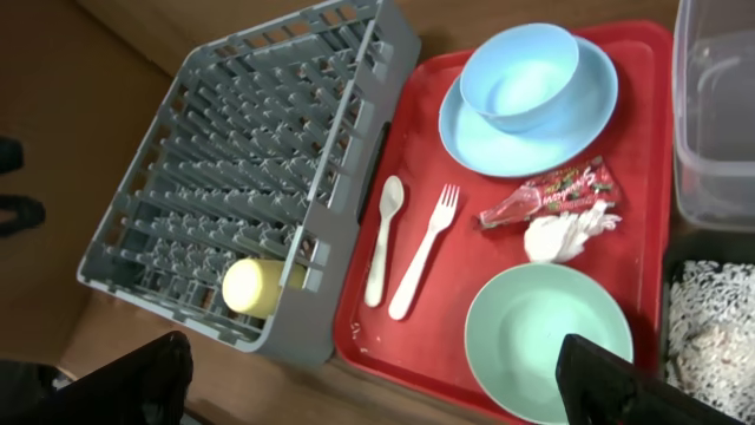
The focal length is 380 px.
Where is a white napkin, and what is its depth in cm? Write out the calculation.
Location: (557, 235)
Opposite edges: (525, 247), (619, 220)
Span in pixels = sqrt((619 - 525)^2 + (247 - 220)^2) = 98 px
Actual span ≈ 8.3 cm
Distance from the camera = focal length * actual span / span in pixels = 380 * 8.3 / 98 = 32.2 cm
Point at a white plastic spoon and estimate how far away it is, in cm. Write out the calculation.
Location: (392, 198)
Opposite edges: (370, 306), (396, 178)
Span in pixels = sqrt((396 - 370)^2 + (306 - 178)^2) = 131 px
Actual span ≈ 15.7 cm
Distance from the camera = focal length * actual span / span in pixels = 380 * 15.7 / 131 = 45.5 cm
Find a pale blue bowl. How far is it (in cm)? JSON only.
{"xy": [520, 69], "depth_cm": 44.1}
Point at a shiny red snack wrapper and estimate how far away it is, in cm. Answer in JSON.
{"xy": [564, 190], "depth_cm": 36.8}
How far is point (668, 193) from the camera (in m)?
0.32
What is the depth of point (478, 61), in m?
0.43
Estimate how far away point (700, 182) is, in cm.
24.8
